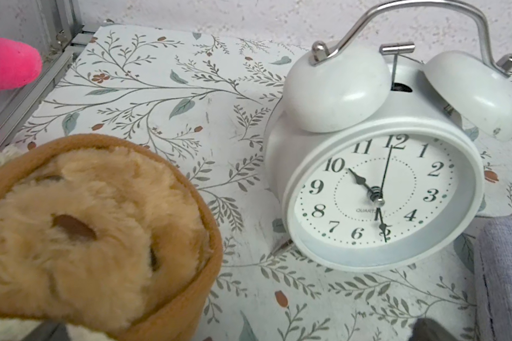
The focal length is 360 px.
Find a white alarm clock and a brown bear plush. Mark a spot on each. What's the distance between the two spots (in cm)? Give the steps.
White alarm clock: pixel (375, 169), depth ≈ 18.1 cm
Brown bear plush: pixel (73, 234), depth ≈ 12.9 cm
Difference across the image ≈ 12.7 cm
Depth difference = 18.1 - 12.9 = 5.2 cm
Distance = sqrt(difference across the image^2 + depth difference^2) = sqrt(12.7^2 + 5.2^2) = 13.7 cm
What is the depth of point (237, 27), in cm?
44.2
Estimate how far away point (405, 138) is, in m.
0.17
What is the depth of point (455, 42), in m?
0.43
